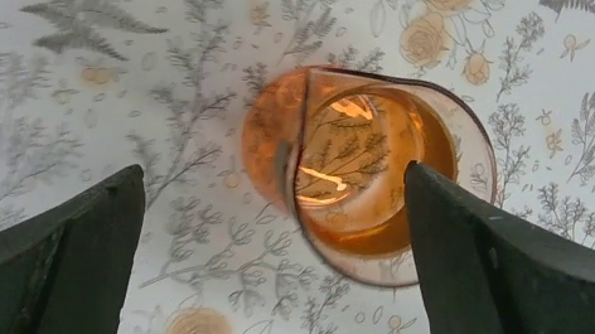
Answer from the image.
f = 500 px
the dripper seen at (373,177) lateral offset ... Right: 2.3 inches.
